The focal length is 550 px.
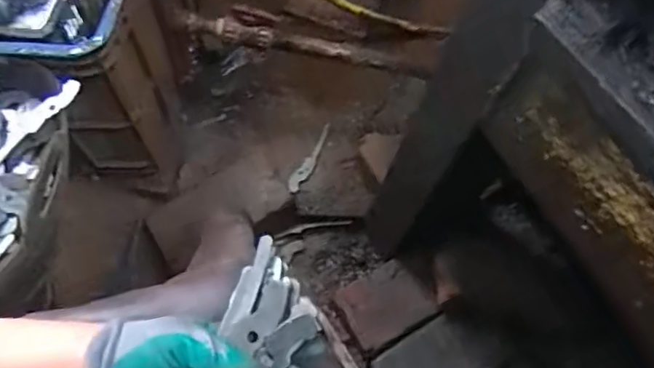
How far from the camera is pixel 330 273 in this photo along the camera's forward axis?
3.271 feet

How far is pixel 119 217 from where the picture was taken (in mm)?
1020

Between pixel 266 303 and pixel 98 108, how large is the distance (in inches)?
20.35

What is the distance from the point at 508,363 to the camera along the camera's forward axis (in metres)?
0.908

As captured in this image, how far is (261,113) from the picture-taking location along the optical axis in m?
1.147

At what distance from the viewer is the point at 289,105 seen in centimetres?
113.5

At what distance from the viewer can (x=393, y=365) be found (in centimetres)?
87.3

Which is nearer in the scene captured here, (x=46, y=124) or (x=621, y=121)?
(x=621, y=121)

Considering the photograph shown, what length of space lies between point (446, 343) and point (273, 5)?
945mm

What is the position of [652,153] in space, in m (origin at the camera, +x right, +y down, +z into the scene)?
(0.221, -0.021, 0.383)

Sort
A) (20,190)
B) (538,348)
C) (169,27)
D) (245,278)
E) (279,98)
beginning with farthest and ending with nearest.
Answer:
1. (279,98)
2. (169,27)
3. (538,348)
4. (20,190)
5. (245,278)

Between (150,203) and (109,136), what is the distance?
18.9 cm

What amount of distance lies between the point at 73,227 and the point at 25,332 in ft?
2.220

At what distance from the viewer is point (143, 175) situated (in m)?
0.967

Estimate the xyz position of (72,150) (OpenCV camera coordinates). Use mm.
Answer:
(-420, -56, 899)

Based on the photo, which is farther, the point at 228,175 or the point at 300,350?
the point at 228,175

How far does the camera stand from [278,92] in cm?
114.4

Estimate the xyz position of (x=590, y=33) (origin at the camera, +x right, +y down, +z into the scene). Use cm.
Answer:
(19.8, -11.4, 41.9)

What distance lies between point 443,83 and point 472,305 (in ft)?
1.454

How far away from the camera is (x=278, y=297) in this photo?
421mm

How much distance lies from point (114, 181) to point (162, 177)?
83mm

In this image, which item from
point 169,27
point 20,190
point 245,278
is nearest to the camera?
point 245,278

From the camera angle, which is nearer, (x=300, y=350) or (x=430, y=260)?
(x=300, y=350)
